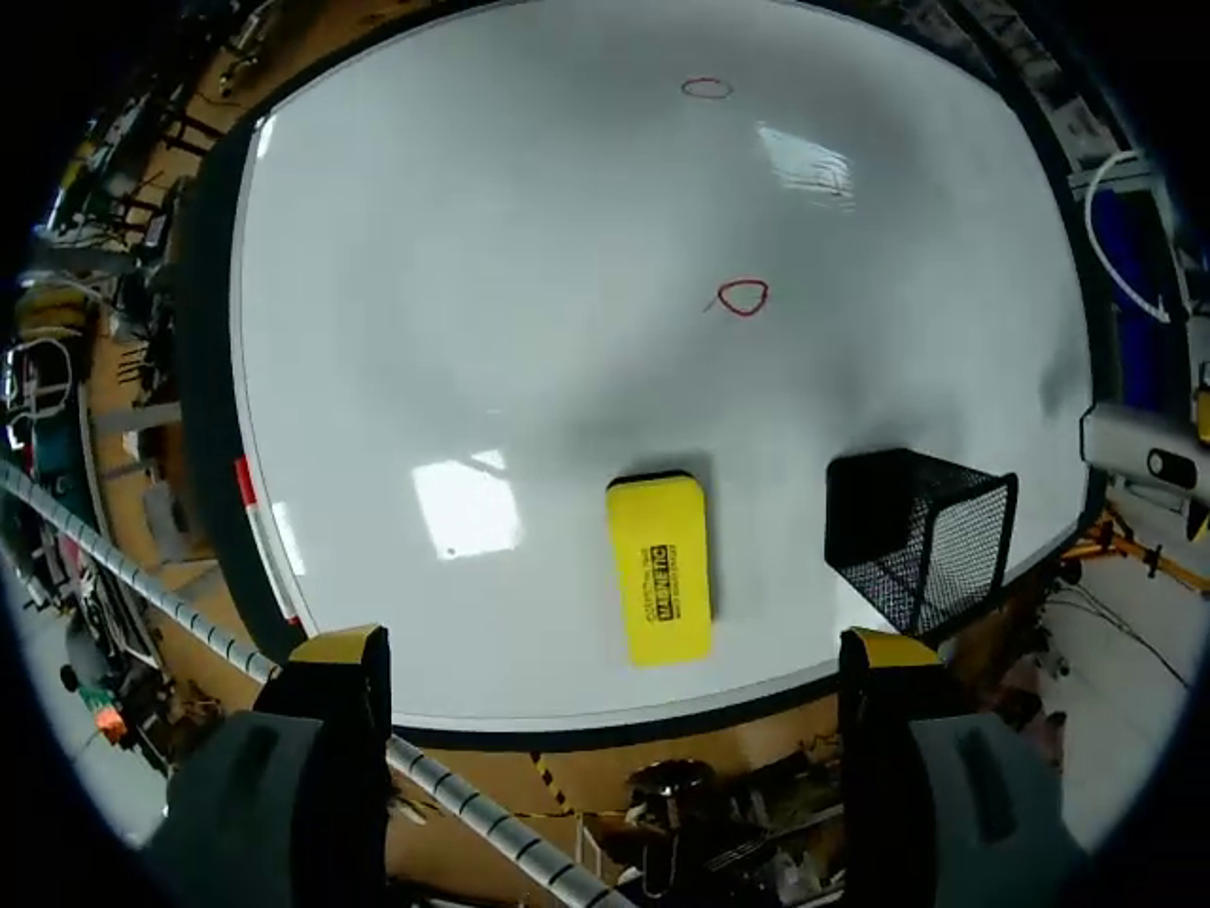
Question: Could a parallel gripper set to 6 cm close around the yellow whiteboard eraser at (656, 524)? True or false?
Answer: true

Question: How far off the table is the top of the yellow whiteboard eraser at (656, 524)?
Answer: approximately 2.6 cm

